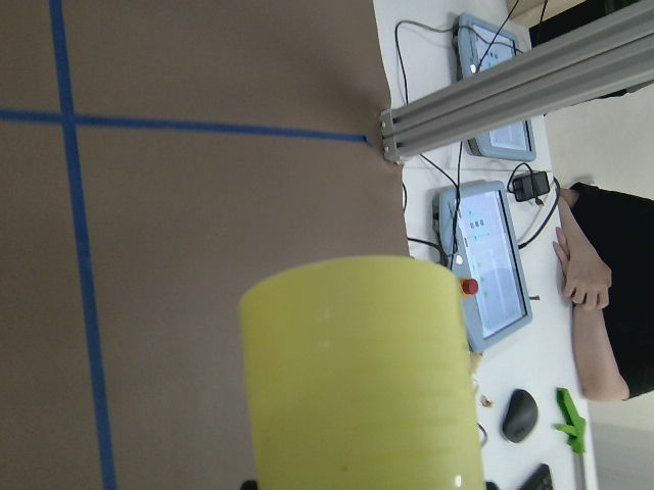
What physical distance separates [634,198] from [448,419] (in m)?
1.290

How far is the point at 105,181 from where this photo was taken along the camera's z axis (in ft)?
1.327

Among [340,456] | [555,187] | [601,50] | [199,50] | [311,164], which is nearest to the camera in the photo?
[340,456]

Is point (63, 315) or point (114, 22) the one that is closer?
point (63, 315)

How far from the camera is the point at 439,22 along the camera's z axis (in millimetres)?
942

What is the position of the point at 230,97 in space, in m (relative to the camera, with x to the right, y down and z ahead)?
(-0.102, -0.152, 0.492)

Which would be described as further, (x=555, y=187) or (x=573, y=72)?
(x=555, y=187)

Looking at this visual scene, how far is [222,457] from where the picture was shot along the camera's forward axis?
44.2 centimetres

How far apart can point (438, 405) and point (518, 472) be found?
3.147ft

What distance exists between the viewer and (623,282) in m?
1.114

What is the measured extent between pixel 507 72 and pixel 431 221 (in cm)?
38.2

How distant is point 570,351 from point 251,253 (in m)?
0.944

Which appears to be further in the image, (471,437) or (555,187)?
(555,187)

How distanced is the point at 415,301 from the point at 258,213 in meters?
0.377

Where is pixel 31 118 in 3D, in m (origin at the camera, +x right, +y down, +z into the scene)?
(-0.236, -0.099, 0.374)

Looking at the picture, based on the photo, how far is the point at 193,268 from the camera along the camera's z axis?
44.5 cm

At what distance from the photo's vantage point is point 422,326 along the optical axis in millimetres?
136

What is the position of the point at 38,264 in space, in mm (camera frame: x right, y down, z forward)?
(-225, 17, 365)

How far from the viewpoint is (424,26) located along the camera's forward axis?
0.909 m

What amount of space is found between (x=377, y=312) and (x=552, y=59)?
0.425 metres

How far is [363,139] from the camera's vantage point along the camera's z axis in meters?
0.609

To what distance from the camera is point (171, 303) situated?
428mm

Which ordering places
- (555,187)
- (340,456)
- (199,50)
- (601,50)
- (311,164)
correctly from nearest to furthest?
(340,456)
(601,50)
(199,50)
(311,164)
(555,187)
